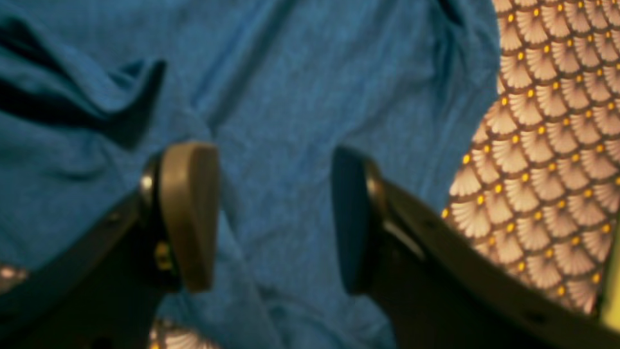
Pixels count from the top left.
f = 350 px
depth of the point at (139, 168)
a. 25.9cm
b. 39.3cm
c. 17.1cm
c.
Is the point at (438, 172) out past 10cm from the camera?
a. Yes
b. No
a.
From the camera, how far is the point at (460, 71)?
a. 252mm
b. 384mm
a.
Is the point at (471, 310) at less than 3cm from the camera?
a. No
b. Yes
a.
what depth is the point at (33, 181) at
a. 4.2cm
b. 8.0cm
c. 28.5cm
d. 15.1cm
d.
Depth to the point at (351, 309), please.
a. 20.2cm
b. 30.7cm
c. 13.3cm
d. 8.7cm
a.
